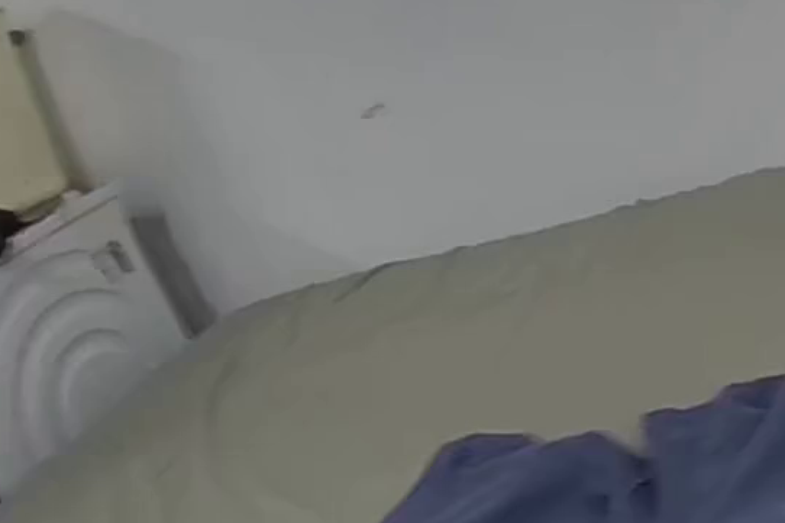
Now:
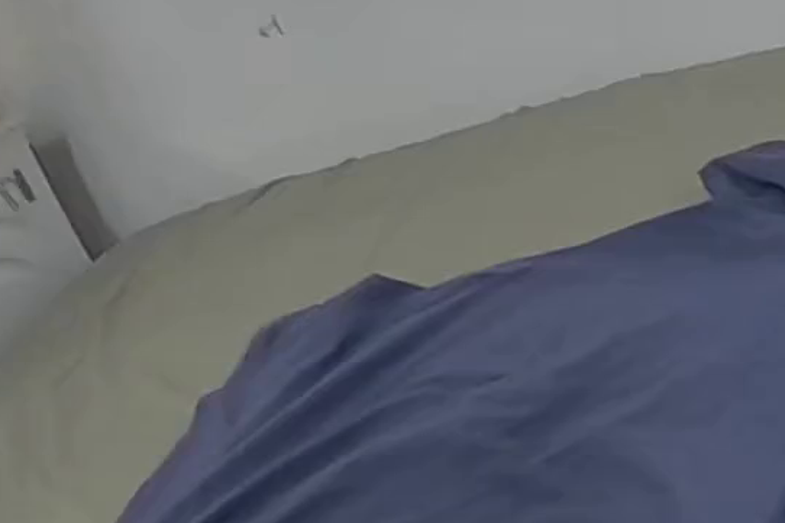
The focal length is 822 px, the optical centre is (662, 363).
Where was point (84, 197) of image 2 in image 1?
[182, 272]
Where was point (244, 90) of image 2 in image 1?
[348, 173]
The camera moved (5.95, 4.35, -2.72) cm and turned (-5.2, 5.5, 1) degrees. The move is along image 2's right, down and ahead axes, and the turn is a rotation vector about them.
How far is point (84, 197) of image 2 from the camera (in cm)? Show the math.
Same point in image 1: (182, 272)
Lens distortion: too large to triangulate
Depth ≈ 153.9 cm
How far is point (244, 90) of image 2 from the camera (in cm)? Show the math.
Same point in image 1: (348, 173)
Lens distortion: too large to triangulate
Depth ≈ 136.2 cm
